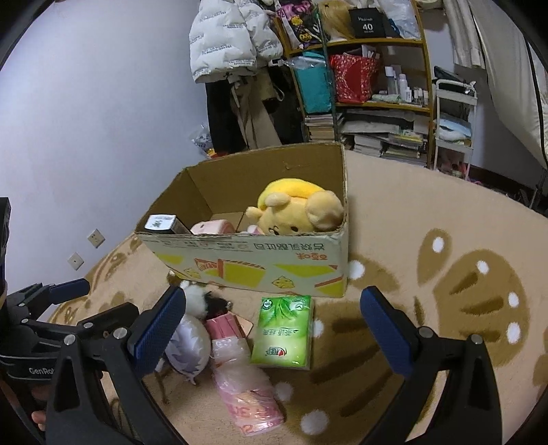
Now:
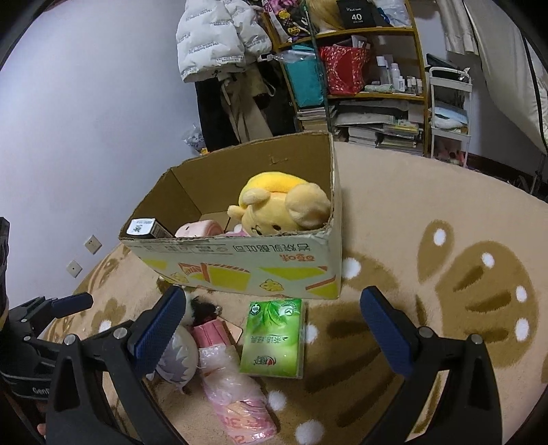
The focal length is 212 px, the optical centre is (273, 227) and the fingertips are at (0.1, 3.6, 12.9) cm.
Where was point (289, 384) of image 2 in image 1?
[296, 376]
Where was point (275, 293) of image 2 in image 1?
[285, 290]
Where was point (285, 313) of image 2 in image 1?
[296, 308]
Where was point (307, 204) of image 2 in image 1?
[324, 209]
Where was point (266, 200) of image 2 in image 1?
[287, 203]
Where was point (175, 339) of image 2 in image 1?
[192, 329]
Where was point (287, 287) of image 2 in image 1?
[298, 284]
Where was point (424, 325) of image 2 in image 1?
[423, 325]
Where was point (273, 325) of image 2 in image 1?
[284, 319]
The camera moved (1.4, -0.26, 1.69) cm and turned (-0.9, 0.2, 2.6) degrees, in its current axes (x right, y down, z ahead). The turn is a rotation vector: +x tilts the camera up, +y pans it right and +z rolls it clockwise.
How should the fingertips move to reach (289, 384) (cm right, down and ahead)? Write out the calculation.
Match in image 1: (296, 376)
Lens distortion: too large to triangulate
Depth ~ 15.5 cm
Right of the camera ~ 1.4 cm
Down from the camera ~ 14.5 cm
Offset = (right, down, depth) - fingertips = (1.4, 14.5, 15.5) - (0.1, 3.6, 12.9) = (1.3, 10.9, 2.6) cm
Is that point where the fingertips would close? no
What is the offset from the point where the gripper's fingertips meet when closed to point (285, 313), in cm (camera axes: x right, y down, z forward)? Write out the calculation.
Match in image 1: (296, 308)
Lens distortion: small
With the camera's turn undone = (296, 308) rotated by (0.9, -0.2, -2.6) degrees = (299, 303)
Disparity in x = 299 - 285 = 14 px
Pixels from centre = 299 - 273 = 26 px
Depth = (focal length * move right - pixels from centre * move ahead) / disparity = (212 * 1.4 - 26 * 1.69) / 14 = (296.8 - 43.94) / 14 = 252.86 / 14 = 18.1 cm
Right of the camera ~ 1.1 cm
Down from the camera ~ 7.8 cm
Offset = (right, down, depth) - fingertips = (1.1, 7.8, 18.1) - (0.1, 3.6, 12.9) = (1.0, 4.2, 5.2) cm
Is that point where the fingertips would close? no
